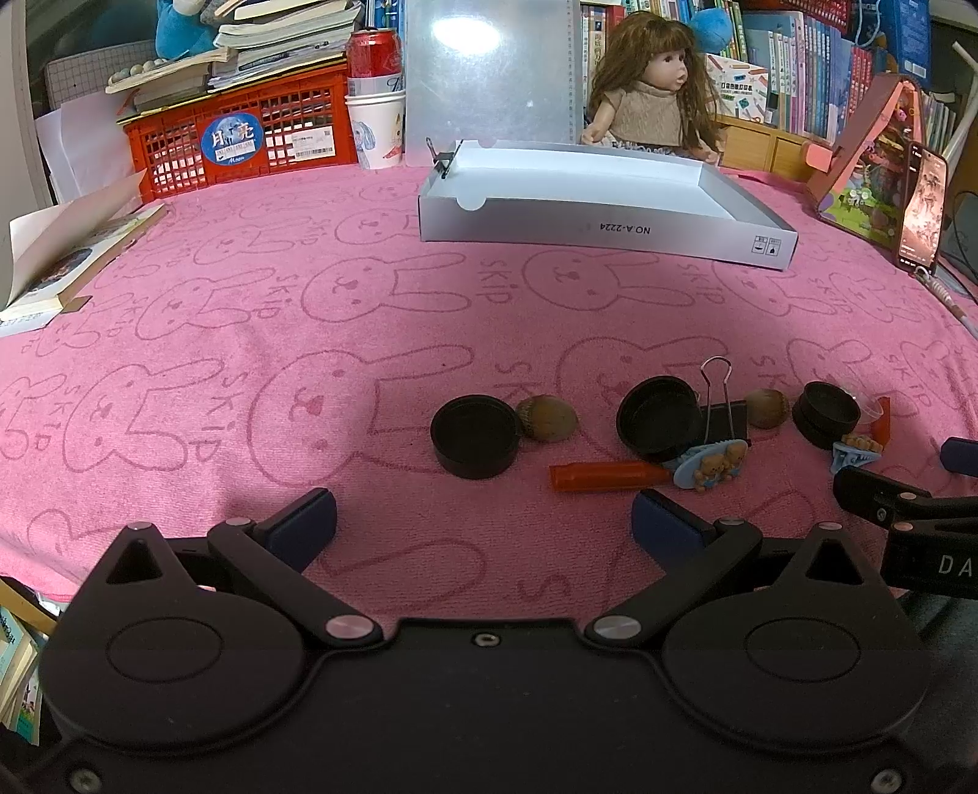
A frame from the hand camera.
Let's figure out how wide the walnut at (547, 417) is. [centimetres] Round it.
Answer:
around 2 centimetres
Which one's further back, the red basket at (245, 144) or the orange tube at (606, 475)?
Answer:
the red basket
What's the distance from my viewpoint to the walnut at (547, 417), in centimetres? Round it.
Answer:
around 17 centimetres
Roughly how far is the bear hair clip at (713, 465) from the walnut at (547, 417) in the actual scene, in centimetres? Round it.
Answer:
around 7 centimetres
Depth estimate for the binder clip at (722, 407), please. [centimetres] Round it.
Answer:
around 17 centimetres
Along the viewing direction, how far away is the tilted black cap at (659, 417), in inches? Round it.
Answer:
around 7 inches
